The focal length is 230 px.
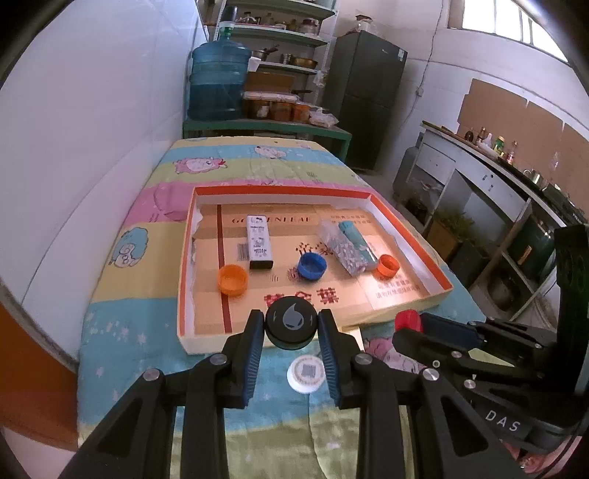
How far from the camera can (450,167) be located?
1.01 metres

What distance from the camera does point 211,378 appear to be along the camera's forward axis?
0.07m

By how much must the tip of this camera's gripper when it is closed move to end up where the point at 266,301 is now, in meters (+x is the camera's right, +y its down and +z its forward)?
(-0.023, 0.007, 0.079)

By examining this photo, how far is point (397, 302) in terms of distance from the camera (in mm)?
238

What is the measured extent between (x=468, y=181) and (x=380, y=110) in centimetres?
118.6

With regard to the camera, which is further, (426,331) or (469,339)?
(426,331)

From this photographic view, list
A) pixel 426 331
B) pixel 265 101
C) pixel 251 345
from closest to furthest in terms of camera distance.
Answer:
1. pixel 251 345
2. pixel 426 331
3. pixel 265 101

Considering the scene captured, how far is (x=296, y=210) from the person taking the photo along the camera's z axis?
33.9cm

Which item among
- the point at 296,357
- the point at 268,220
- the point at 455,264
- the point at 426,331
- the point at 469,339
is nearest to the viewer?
the point at 469,339

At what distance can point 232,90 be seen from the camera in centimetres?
76.7

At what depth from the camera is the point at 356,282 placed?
24.9 centimetres

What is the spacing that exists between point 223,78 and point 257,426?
1.09 m

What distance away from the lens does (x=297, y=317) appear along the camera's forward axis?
117 mm

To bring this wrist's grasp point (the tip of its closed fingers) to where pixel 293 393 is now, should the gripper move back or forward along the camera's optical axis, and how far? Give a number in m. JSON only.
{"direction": "forward", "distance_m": 0.021}

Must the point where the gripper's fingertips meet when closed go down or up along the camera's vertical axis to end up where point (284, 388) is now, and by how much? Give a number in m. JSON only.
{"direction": "down", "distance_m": 0.066}

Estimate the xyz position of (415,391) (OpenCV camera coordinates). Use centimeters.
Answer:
(4.4, 4.8, 6.2)

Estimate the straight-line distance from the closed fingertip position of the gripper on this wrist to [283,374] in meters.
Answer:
0.07

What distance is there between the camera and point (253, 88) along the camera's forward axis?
0.84 metres

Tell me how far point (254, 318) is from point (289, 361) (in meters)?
0.08

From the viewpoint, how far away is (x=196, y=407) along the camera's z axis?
5.3cm

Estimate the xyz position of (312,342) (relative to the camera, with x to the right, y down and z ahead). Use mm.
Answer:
(18, 73, 187)

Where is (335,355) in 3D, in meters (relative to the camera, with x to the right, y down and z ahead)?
(0.017, 0.039, 0.084)

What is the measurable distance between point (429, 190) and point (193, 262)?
1.58 metres

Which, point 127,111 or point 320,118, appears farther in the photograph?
point 320,118

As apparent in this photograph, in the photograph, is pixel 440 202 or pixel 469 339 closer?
pixel 469 339

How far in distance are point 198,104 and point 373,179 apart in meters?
1.83

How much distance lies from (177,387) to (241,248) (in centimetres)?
19.5
